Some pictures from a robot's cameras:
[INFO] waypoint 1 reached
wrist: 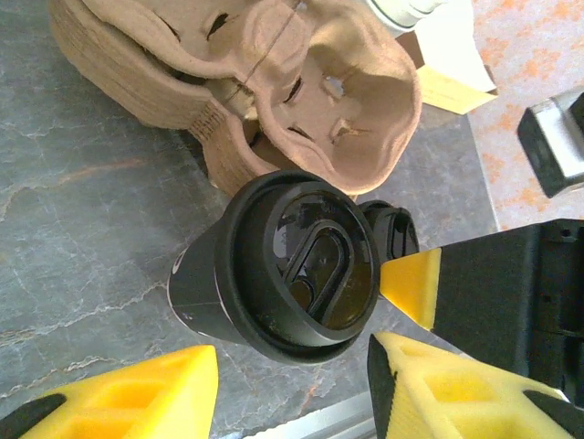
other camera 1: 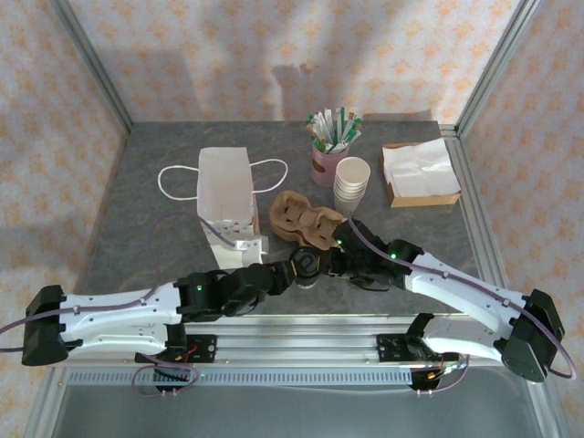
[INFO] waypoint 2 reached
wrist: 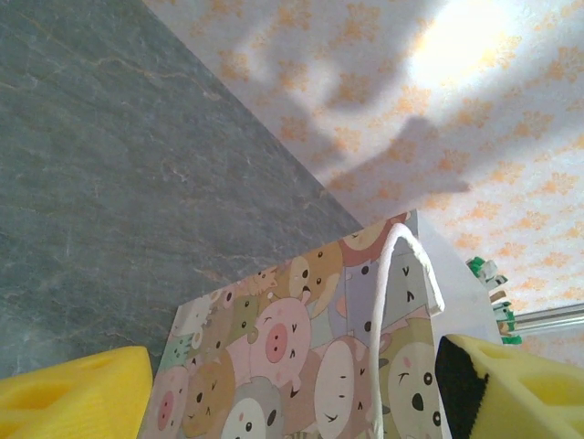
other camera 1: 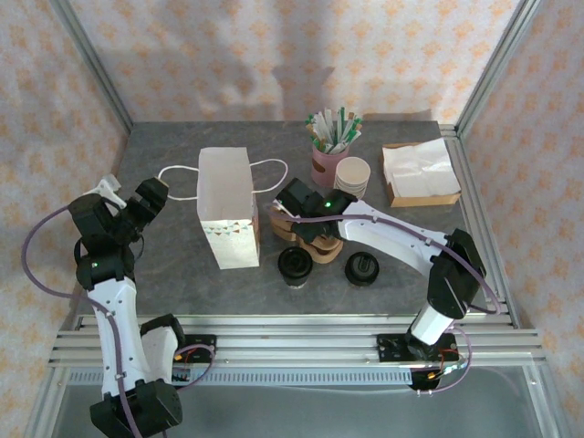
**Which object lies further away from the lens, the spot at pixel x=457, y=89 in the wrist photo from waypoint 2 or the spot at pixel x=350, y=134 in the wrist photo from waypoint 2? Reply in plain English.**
Farther: the spot at pixel x=350, y=134 in the wrist photo from waypoint 2

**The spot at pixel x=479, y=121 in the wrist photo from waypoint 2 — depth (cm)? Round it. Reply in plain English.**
About 56 centimetres.

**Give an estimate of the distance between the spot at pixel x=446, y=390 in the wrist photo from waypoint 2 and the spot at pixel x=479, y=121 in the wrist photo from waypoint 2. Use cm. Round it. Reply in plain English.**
About 58 centimetres, straight-line.

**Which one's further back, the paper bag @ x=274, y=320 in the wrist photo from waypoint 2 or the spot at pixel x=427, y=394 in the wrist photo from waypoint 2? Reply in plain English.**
The paper bag @ x=274, y=320 in the wrist photo from waypoint 2, I'd say.

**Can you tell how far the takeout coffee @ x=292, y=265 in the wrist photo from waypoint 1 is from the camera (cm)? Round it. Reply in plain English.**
The camera is 14 centimetres from the takeout coffee @ x=292, y=265 in the wrist photo from waypoint 1.

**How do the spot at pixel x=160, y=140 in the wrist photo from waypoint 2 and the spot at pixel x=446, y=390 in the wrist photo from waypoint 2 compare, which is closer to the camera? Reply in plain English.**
The spot at pixel x=446, y=390 in the wrist photo from waypoint 2 is nearer the lens.

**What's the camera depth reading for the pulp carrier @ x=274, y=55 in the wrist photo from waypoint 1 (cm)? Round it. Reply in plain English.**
It's 20 centimetres away.

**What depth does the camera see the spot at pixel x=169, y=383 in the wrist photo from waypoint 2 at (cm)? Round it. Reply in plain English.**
Depth: 31 centimetres.

